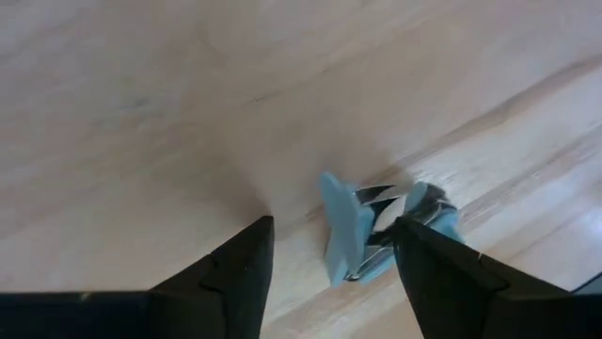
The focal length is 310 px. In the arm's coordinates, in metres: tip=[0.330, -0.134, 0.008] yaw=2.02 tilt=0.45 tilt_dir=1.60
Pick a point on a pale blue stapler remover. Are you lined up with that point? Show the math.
Pale blue stapler remover: pixel (353, 234)
Going straight down, the gripper lands at: (324, 217)
Offset right in the image ~ 0.005 m
Offset up in the image ~ -0.003 m
Image right, in the arm's axes = (cos(yaw), sin(yaw)) = (cos(2.02), sin(2.02)) = (-0.434, 0.901)
Image up, in the arm's axes = (-sin(yaw), cos(yaw)) = (-0.901, -0.434)
Move = offset right * image right + offset up * image up = 0.005 * (-0.434, 0.901) + (-0.003) * (-0.901, -0.434) = (0.001, 0.006) m
Target = tip + move = (0.330, -0.134) + (0.001, 0.006) = (0.331, -0.128) m
Distance to move = sqrt(0.001**2 + 0.006**2) = 0.006 m
Lined up (within 0.02 m)? 0.006 < 0.02, so yes
